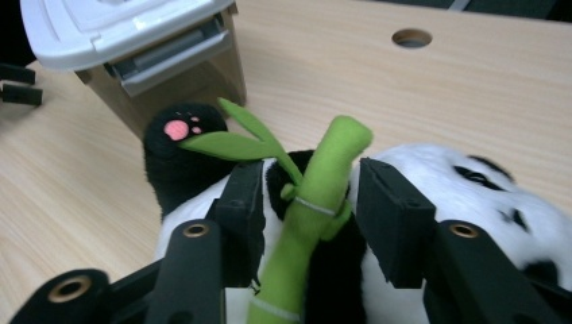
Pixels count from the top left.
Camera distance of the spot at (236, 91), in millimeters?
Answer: Somewhere near 318mm.
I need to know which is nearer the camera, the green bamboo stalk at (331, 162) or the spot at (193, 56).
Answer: The green bamboo stalk at (331, 162), I think.
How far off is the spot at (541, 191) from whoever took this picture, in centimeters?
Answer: It's 23.0cm away.
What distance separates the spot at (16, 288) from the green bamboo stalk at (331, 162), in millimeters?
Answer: About 295mm.
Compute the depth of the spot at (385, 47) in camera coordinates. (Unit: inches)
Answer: Maybe 14.9in.
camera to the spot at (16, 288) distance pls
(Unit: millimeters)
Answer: Roughly 242mm from the viewpoint.
